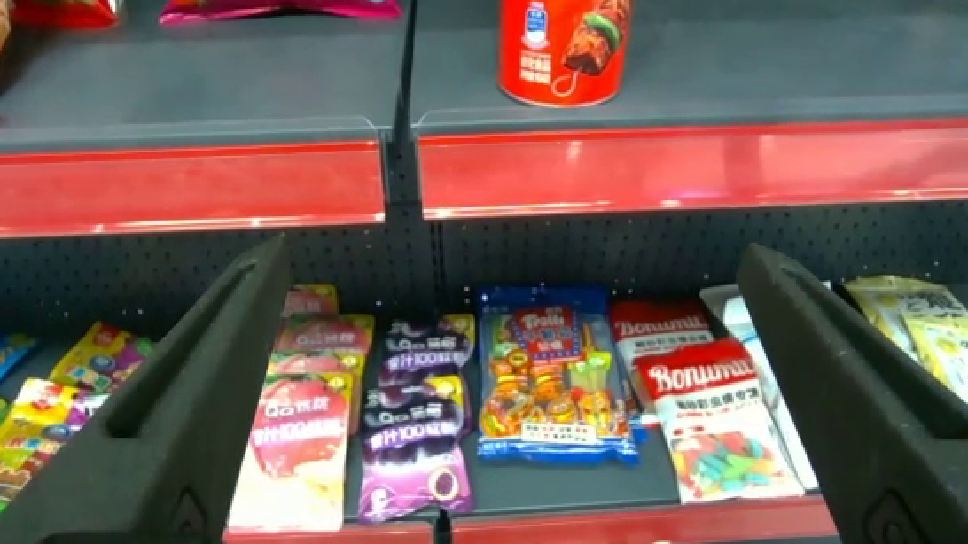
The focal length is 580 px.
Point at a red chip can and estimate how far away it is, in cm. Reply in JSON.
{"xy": [568, 32], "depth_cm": 27.0}
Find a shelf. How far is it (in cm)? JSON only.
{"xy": [759, 57], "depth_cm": 32.7}
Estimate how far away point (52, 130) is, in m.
0.282
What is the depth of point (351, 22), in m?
0.405
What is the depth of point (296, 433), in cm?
59.4
